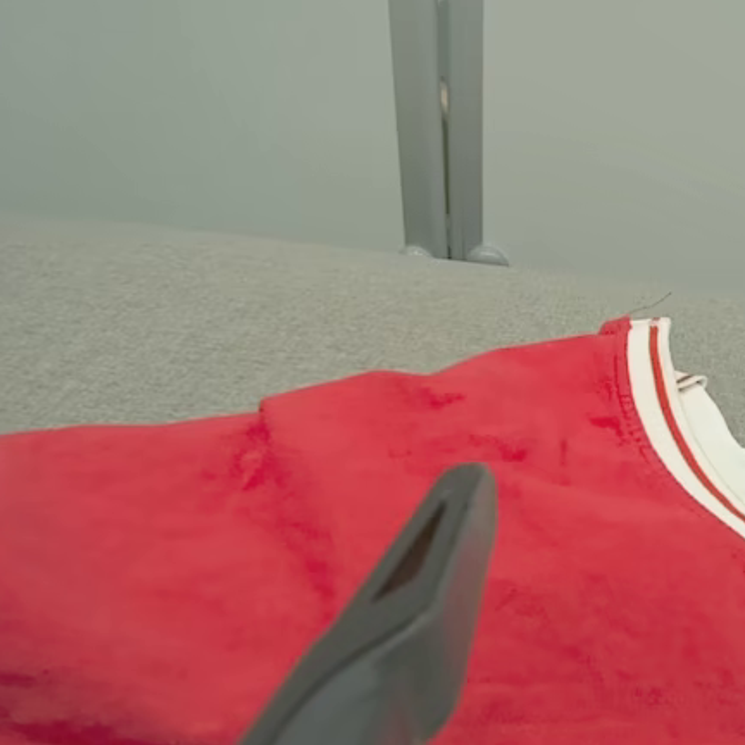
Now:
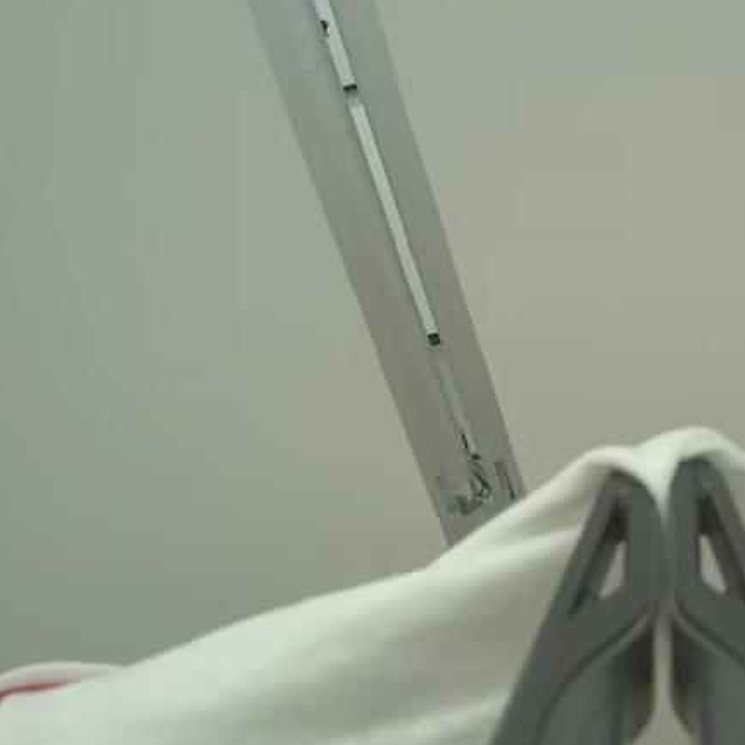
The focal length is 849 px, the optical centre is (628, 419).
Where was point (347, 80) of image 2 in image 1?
out of view
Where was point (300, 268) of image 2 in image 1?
out of view
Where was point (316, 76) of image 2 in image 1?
out of view
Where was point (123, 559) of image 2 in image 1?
out of view
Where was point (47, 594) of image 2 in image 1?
out of view
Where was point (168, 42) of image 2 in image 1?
out of view
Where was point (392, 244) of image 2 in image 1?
out of view
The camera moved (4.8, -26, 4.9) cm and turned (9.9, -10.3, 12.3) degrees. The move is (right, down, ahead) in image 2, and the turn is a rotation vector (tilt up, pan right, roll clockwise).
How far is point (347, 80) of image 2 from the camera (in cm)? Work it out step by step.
In image 1: out of view, so can't triangulate
Depth ≈ 58.1 cm
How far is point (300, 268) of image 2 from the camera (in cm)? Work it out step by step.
In image 1: out of view, so can't triangulate
Depth ≈ 63.2 cm
